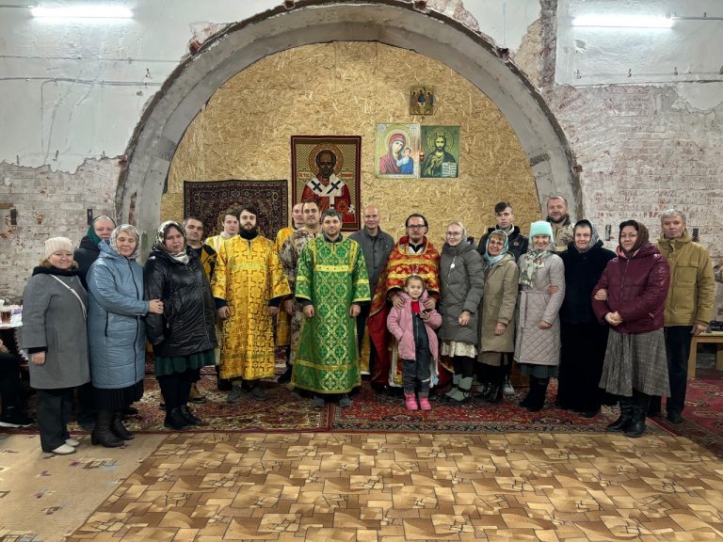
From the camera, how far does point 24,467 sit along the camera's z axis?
3.36m

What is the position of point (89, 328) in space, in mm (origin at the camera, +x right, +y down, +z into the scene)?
(-1880, 401, 3570)

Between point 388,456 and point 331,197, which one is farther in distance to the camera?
point 331,197

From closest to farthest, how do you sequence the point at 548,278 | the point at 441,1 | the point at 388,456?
the point at 388,456, the point at 548,278, the point at 441,1

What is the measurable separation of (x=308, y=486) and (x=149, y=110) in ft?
15.7

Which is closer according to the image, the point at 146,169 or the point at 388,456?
the point at 388,456

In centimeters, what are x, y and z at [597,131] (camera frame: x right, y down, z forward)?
(278, -165, 607)

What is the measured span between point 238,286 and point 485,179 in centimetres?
384

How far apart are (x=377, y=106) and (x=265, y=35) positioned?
1.64 metres

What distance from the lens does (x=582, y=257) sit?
4277 millimetres

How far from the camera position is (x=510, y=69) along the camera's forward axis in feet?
19.7

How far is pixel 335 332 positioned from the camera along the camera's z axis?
4.46m

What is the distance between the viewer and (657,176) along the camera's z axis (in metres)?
6.11

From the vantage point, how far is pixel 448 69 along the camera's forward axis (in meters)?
6.75

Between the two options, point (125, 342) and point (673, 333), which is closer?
point (125, 342)

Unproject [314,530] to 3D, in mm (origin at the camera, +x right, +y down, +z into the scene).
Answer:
(-238, 1326, 2637)

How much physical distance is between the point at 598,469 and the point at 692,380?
10.4 ft

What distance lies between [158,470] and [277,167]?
173 inches

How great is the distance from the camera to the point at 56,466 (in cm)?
337

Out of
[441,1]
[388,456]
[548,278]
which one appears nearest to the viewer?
[388,456]

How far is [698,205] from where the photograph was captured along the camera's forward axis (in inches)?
242

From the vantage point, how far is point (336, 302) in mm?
4477

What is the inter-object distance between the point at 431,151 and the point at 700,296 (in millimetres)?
3669
